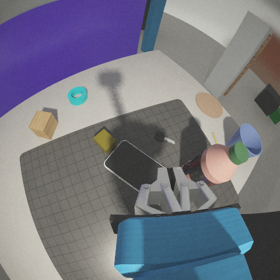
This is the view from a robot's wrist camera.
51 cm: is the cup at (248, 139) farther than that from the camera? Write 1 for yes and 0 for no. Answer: 0
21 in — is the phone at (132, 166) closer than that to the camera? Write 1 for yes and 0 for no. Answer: 1
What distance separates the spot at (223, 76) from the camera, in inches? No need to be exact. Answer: 60 in
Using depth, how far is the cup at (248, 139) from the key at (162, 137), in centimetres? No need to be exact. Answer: 25 cm
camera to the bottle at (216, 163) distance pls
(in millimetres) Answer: 180 mm
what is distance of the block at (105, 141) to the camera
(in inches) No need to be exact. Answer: 11 in
